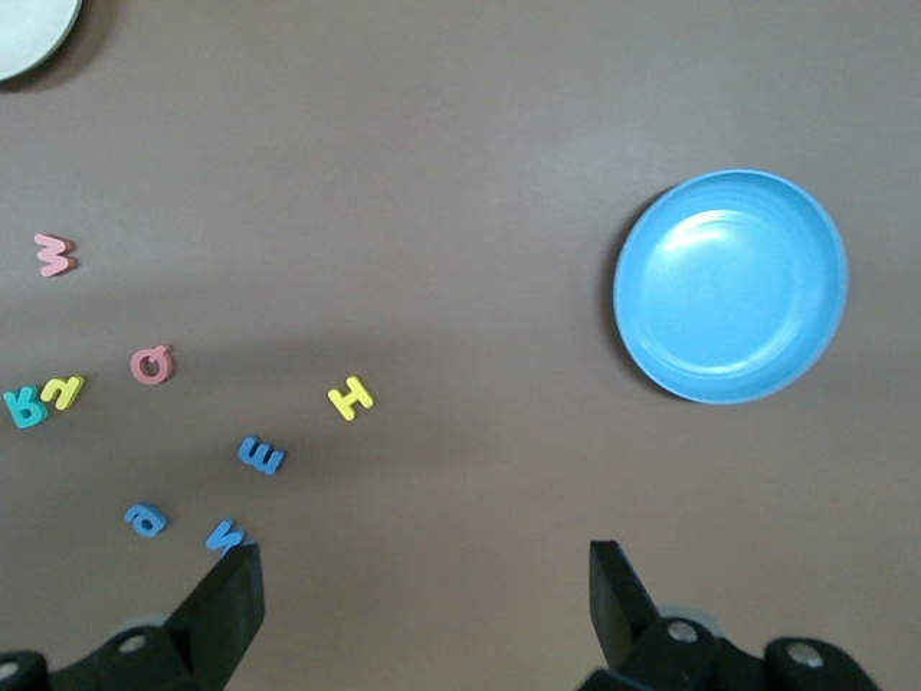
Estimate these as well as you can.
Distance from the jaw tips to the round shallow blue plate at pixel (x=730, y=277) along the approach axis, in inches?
12.9 in forward.

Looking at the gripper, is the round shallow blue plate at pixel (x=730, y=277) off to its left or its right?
I'm going with right.

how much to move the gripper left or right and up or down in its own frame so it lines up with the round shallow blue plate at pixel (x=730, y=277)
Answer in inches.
You'd move 9.7 in right and 3.3 in up.

